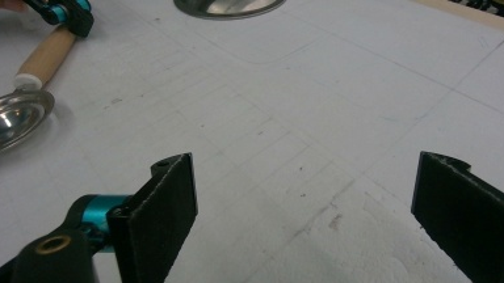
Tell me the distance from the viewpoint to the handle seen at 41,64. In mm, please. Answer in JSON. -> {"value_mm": 245}
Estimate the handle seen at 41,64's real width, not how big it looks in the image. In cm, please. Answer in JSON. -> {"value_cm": 3}
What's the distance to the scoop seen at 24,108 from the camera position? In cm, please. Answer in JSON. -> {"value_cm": 22}
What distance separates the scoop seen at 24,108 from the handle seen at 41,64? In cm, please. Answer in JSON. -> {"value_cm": 5}
